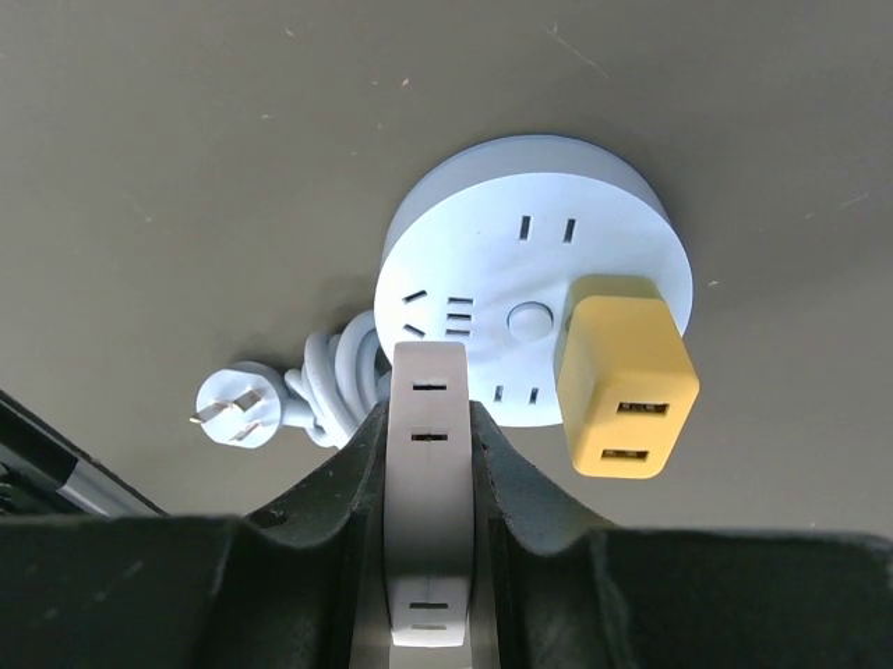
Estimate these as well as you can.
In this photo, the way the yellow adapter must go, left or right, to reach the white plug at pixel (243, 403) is left.
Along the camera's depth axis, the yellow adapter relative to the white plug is closer.
